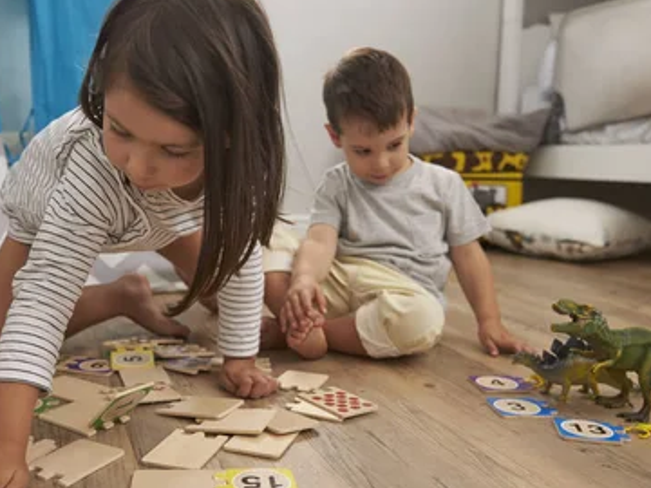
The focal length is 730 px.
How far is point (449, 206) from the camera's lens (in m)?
1.20

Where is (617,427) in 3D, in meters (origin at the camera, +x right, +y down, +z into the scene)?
(0.31, 0.20, 0.82)

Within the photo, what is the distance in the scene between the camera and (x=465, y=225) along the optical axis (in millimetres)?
1204

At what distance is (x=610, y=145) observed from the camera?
218cm

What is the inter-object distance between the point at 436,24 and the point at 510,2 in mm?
242

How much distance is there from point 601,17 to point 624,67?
0.21 meters

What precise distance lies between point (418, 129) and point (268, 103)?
63.7 inches

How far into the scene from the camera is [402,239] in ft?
3.92

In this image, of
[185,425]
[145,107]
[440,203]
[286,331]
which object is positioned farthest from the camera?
[440,203]

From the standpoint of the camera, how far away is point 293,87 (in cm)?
231

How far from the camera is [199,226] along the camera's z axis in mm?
951

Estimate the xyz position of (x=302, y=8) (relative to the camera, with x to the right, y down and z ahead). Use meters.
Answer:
(-0.07, -0.74, 2.29)

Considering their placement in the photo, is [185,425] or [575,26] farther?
[575,26]

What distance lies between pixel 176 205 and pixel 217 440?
28 cm

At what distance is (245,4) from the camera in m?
0.66

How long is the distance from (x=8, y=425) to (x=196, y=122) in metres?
0.31

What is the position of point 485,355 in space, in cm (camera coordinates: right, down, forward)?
(24, 17, 112)

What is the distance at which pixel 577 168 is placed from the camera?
7.43 ft

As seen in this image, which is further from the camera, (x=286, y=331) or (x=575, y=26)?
(x=575, y=26)

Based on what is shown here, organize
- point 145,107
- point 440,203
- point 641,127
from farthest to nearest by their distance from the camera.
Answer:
point 641,127
point 440,203
point 145,107

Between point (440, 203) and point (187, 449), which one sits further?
point (440, 203)

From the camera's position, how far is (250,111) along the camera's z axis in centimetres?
64

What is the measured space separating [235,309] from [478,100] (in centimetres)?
187
